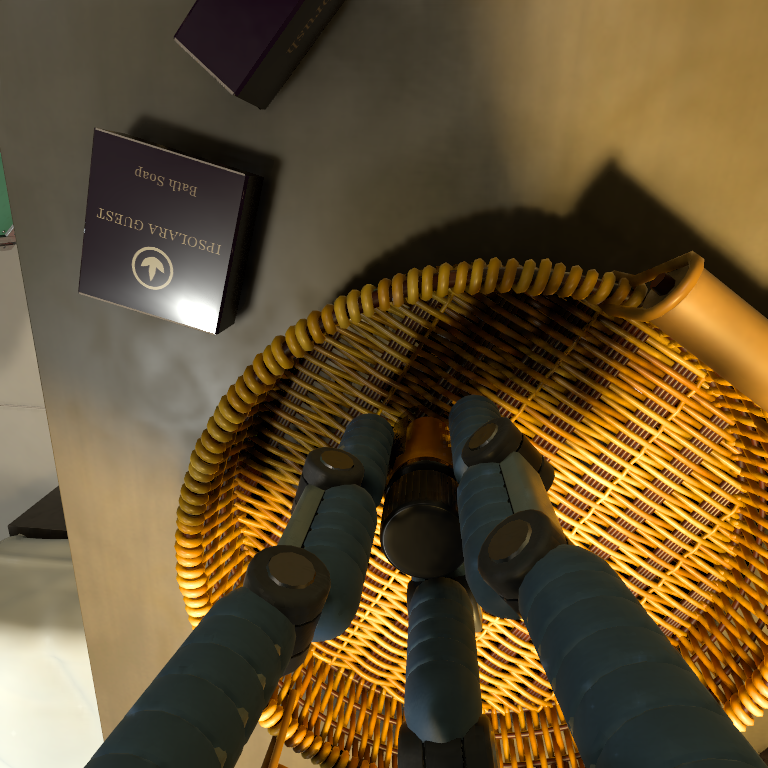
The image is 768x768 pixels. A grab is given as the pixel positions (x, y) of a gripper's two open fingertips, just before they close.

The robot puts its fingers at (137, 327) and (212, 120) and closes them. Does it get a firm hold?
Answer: Yes

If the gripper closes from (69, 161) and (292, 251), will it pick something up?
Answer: Yes

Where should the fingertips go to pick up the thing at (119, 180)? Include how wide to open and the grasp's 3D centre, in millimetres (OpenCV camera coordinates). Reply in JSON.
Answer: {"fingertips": [[65, 255], [294, 216]], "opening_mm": 80, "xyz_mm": [-68, -49, 181]}

